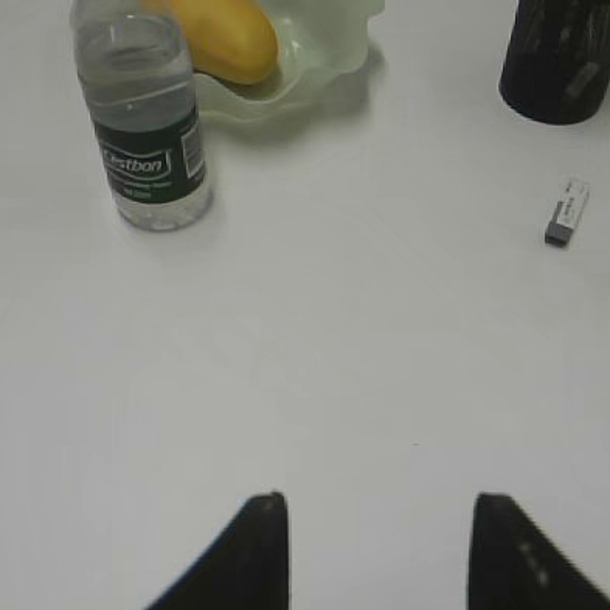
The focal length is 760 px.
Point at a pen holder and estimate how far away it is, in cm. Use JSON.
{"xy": [565, 45], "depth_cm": 53.6}
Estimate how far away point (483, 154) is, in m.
0.564
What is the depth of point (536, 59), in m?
0.556
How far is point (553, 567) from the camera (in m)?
0.094
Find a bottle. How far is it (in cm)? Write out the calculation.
Position in the image: (131, 47)
Edge pixels: (92, 120), (194, 103)
Size in the image = sqrt((194 - 92)^2 + (120 - 103)^2) = 103 px
True size: about 5.6 cm
Depth = focal length * true size / size in the image = 760 * 5.6 / 103 = 41.3 cm
